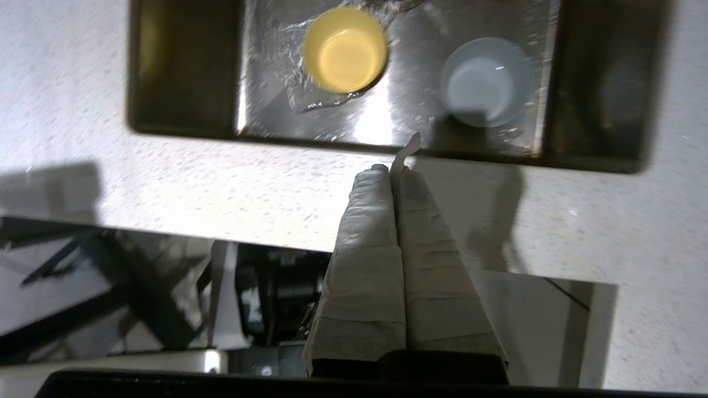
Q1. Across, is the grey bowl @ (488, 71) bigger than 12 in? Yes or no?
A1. no

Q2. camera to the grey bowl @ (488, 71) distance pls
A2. Around 19.2 in.

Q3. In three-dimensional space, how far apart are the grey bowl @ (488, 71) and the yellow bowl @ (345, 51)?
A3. Close to 8.0 in.

